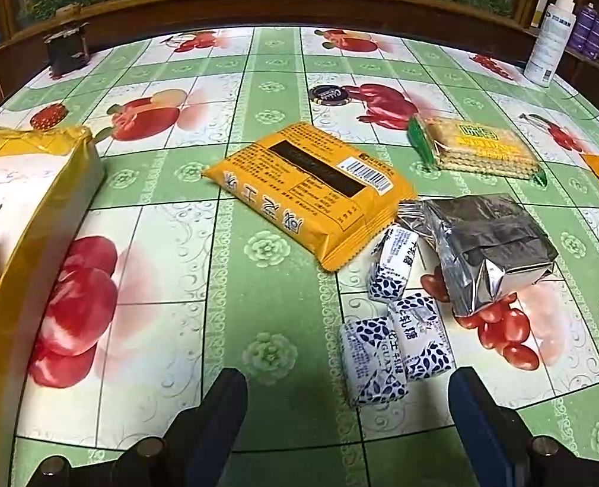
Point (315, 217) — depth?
0.172 metres
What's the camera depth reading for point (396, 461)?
0.116 metres
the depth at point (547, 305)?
0.165 metres
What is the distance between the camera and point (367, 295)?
0.166 metres
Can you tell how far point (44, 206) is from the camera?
0.147 metres
